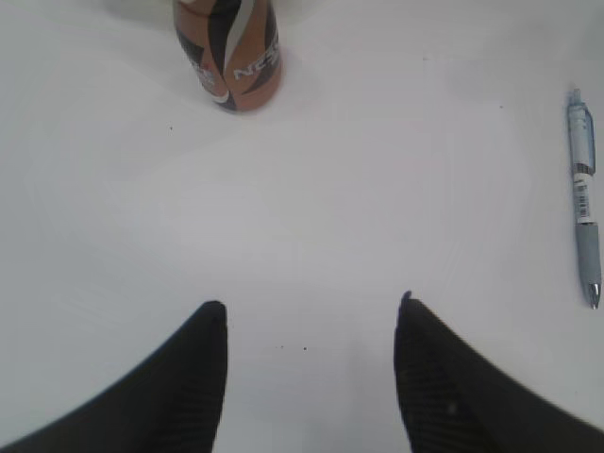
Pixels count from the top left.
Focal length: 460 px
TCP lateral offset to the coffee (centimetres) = left by 4.2
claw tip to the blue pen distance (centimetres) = 26.9
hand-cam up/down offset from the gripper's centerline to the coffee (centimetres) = up by 6.0
